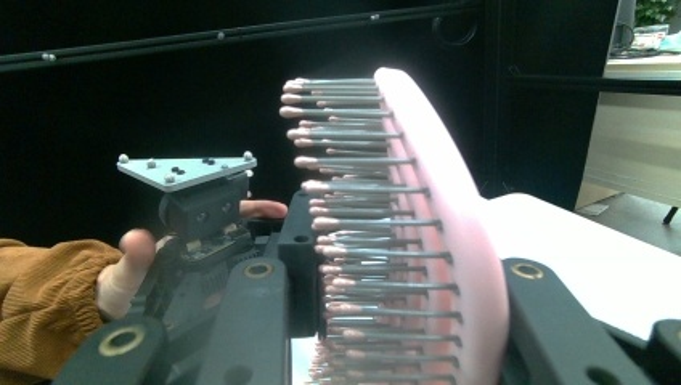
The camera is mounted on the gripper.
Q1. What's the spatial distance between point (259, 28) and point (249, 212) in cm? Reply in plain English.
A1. Straight line: 103.3 cm.

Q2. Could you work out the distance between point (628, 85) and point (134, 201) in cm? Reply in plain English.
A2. Estimated: 151.8 cm.

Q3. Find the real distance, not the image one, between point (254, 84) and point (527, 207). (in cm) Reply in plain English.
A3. It's about 93.2 cm.

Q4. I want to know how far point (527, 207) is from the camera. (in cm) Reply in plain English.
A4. 56.4 cm or so.

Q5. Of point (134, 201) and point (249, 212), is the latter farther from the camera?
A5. no

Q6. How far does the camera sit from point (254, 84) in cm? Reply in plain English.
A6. Somewhere near 117.2 cm.

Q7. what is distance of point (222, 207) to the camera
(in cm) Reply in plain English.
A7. About 23.0 cm.

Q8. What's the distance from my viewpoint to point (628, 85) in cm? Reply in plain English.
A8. It's about 96.6 cm away.

